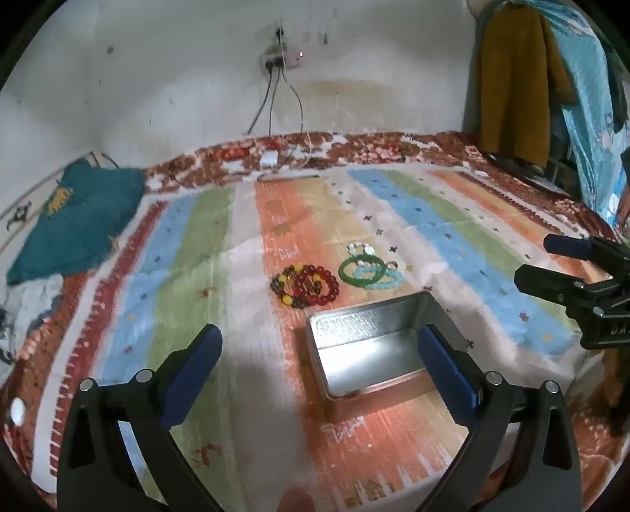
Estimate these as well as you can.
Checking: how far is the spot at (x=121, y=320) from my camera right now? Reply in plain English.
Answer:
The spot at (x=121, y=320) appears at a camera distance of 0.289 m.
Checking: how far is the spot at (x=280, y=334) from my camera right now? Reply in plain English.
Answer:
The spot at (x=280, y=334) appears at a camera distance of 0.289 m.
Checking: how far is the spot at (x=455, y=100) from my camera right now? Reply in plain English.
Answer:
The spot at (x=455, y=100) appears at a camera distance of 1.036 m.
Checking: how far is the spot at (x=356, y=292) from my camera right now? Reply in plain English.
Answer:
The spot at (x=356, y=292) appears at a camera distance of 0.353 m.
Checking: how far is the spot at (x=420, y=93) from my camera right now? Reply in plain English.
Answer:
The spot at (x=420, y=93) appears at a camera distance of 0.993 m.
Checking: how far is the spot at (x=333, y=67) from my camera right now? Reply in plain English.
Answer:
The spot at (x=333, y=67) appears at a camera distance of 0.845 m.
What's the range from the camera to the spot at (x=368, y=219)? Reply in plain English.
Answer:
The distance between the lens and the spot at (x=368, y=219) is 0.519 m.
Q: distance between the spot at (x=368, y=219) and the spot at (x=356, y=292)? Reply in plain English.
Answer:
The vector from the spot at (x=368, y=219) to the spot at (x=356, y=292) has a length of 0.222 m.
